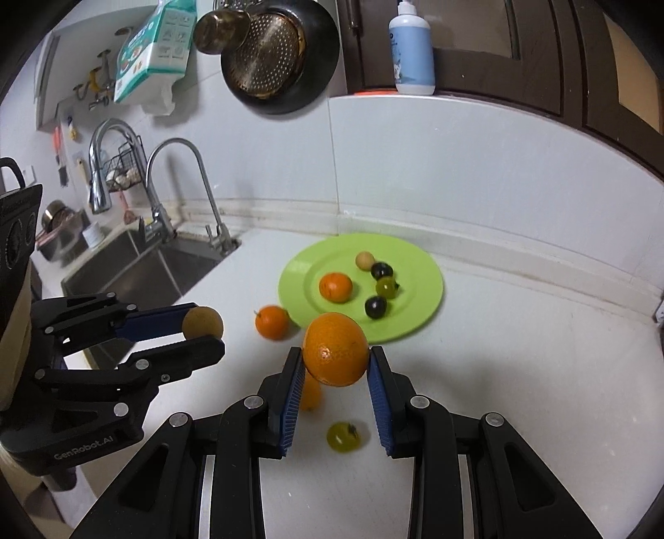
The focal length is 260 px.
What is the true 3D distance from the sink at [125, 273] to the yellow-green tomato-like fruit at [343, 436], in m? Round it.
I'd say 0.66 metres.

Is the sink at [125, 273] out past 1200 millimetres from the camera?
No.

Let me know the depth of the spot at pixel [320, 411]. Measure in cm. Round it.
I'd estimate 22 centimetres.

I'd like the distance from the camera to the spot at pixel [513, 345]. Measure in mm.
The spot at pixel [513, 345] sits about 245 millimetres away.

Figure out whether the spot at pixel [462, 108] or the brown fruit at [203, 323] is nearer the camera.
The brown fruit at [203, 323] is closer to the camera.

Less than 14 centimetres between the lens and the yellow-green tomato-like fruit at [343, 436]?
No.

